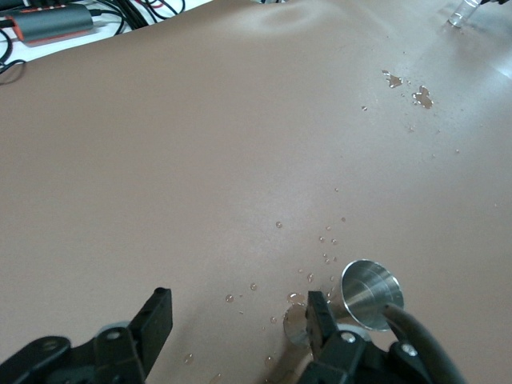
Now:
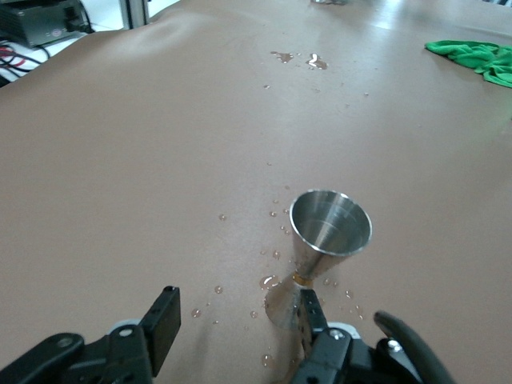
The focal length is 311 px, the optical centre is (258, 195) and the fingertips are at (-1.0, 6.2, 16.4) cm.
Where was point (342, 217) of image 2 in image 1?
[383, 293]
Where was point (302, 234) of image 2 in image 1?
[344, 285]
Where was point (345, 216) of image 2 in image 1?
[386, 294]
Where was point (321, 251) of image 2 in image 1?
[348, 311]
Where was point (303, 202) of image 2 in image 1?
[358, 265]
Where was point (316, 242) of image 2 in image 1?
[350, 299]
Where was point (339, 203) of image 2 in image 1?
[386, 280]
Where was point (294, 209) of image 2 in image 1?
[347, 270]
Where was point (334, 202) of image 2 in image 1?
[382, 277]
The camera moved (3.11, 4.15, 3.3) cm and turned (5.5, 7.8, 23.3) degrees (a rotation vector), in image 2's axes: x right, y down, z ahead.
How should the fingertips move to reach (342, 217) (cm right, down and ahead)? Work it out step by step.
Same point in image 1: (383, 293)
Lens distortion: small
With the camera's turn undone = (383, 293) rotated by (-5.5, -7.8, -23.3) degrees = (373, 272)
Disparity in y = 272 − 217 = 55 px
Pixels from centre = 272 − 195 = 77 px
Depth = (focal length × move down − pixels from centre × move ahead) / disparity = (311 × 4.15 − 77 × 3.3) / 55 = (1290.65 − 254.1) / 55 = 1036.55 / 55 = 18.8 cm
Right of the camera = (x − centre x) × depth / focal length = (342 − 258) × 18.8 / 311 = 5.1 cm
Down from the camera = (y − centre y) × depth / focal length = (217 − 195) × 18.8 / 311 = 1.3 cm
Offset = (right, down, depth) − fingertips = (5.1, 1.3, 18.8) − (-1.0, 6.2, 16.4) = (6.1, -4.9, 2.4) cm
Is that point where the fingertips would close? no
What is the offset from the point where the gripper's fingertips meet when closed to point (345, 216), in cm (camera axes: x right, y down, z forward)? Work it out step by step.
Same point in image 1: (386, 294)
Lens distortion: small
With the camera's turn undone = (386, 294) rotated by (-5.5, -7.8, -23.3) degrees = (376, 271)
Disparity in y = 271 − 216 = 55 px
Pixels from centre = 271 − 195 = 76 px
Depth = (focal length × move down − pixels from centre × move ahead) / disparity = (311 × 4.15 − 76 × 3.3) / 55 = (1290.65 − 250.8) / 55 = 1039.85 / 55 = 18.9 cm
Right of the camera = (x − centre x) × depth / focal length = (345 − 258) × 18.9 / 311 = 5.3 cm
Down from the camera = (y − centre y) × depth / focal length = (216 − 195) × 18.9 / 311 = 1.3 cm
Offset = (right, down, depth) − fingertips = (5.3, 1.3, 18.9) − (-1.0, 6.2, 16.4) = (6.3, -4.9, 2.5) cm
Is that point where the fingertips would close? no
